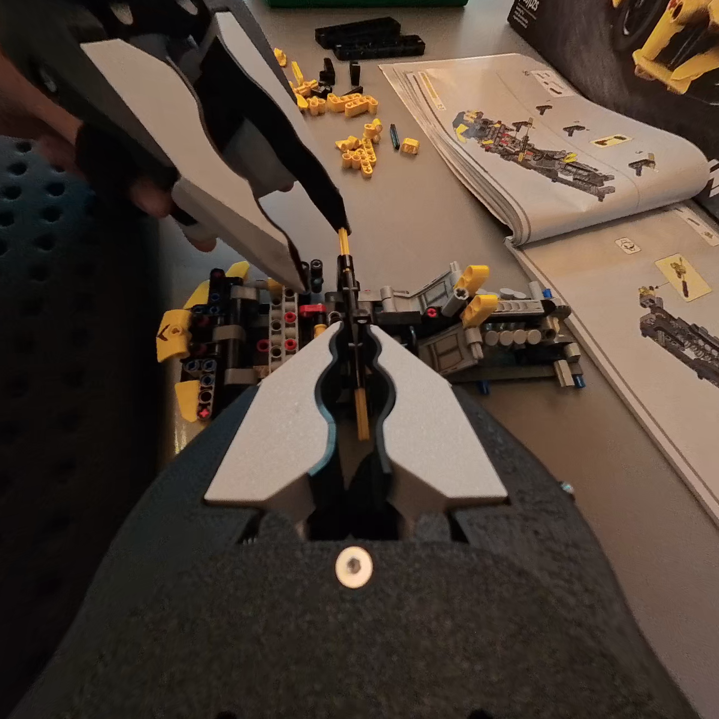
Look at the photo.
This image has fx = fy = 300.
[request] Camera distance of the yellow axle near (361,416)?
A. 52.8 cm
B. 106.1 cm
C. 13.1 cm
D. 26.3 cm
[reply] C
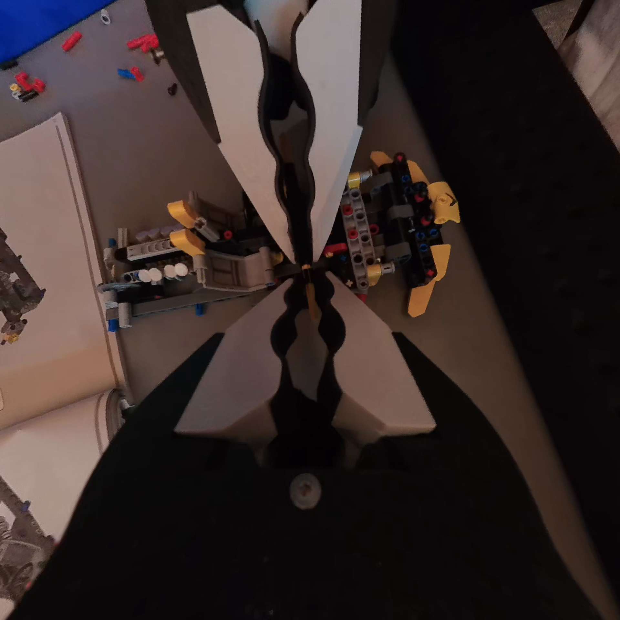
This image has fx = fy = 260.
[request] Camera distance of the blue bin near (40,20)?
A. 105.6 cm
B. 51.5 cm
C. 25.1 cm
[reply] C
